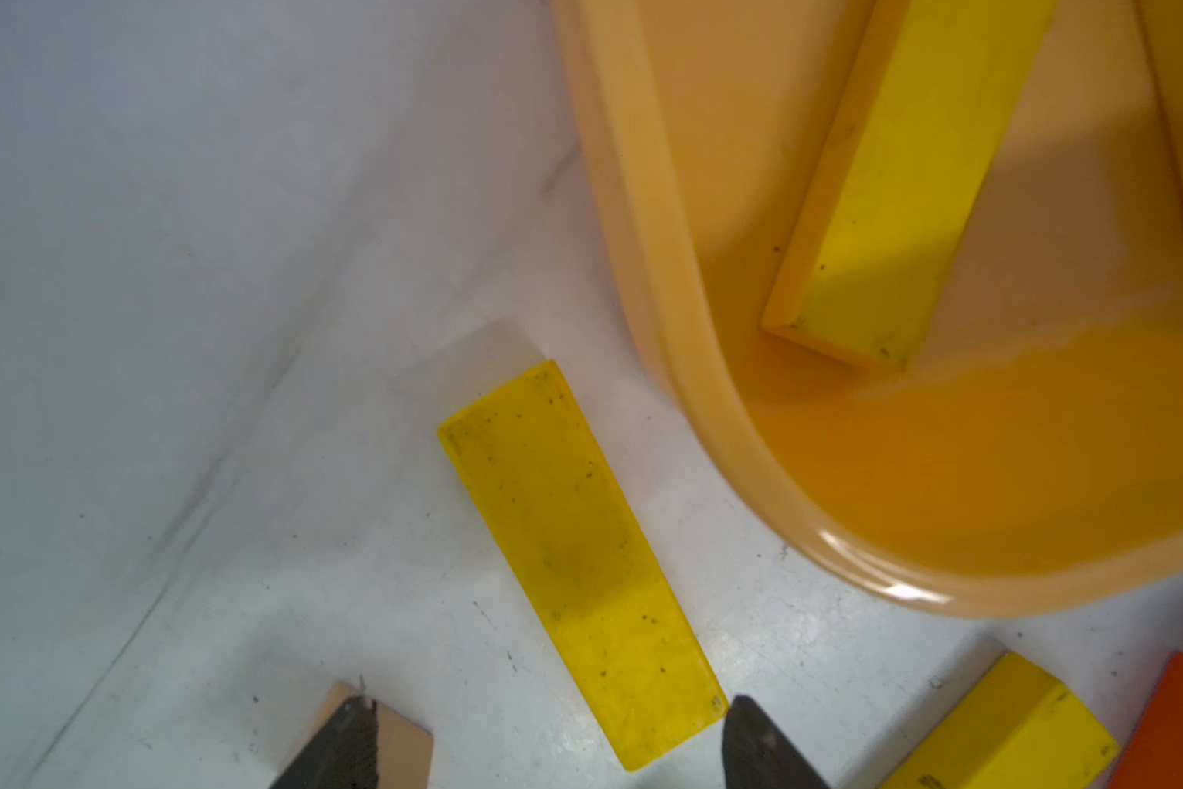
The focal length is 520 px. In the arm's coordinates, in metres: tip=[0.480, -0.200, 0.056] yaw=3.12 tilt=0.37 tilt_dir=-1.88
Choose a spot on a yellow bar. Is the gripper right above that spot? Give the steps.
Yellow bar: pixel (519, 440)
Where the gripper would land: (519, 615)
Error right in the image: about -0.001 m
Error up in the image: about 0.045 m
Image right, in the arm's axes = (cos(yaw), sin(yaw)) = (cos(3.12), sin(3.12)) = (-1.000, 0.022)
Image up, in the arm's axes = (-sin(yaw), cos(yaw)) = (-0.022, -1.000)
Move = error right * image right + error up * image up = -0.001 * (-1.000, 0.022) + 0.045 * (-0.022, -1.000) = (0.000, -0.045) m
New position = tip + move = (0.480, -0.200) + (0.000, -0.045) = (0.480, -0.245) m
Length of the move = sqrt(0.000^2 + (-0.045)^2) = 0.045 m
Lined up (within 0.02 m)? 0.045 >= 0.02, so no
